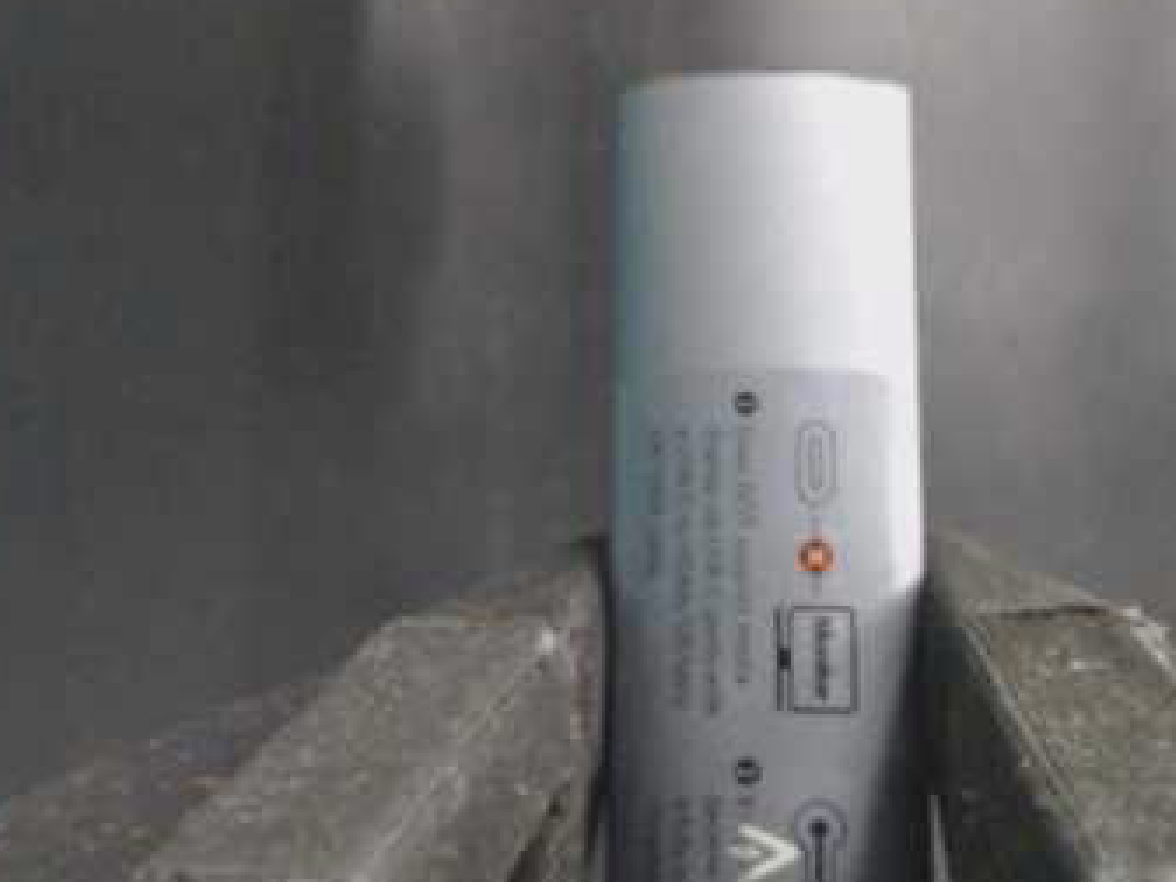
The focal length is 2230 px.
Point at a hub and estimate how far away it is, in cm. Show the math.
Pixel: (764, 341)
Opposite edges: (610, 670), (908, 670)
Apparent span = 908 − 610 = 298 px
Real span ≈ 1.9 cm
Depth = focal length × real span ÷ apparent span = 2230 × 1.9 ÷ 298 = 14.2 cm
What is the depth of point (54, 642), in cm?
26.4
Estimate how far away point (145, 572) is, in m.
0.265
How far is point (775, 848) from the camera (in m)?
0.137
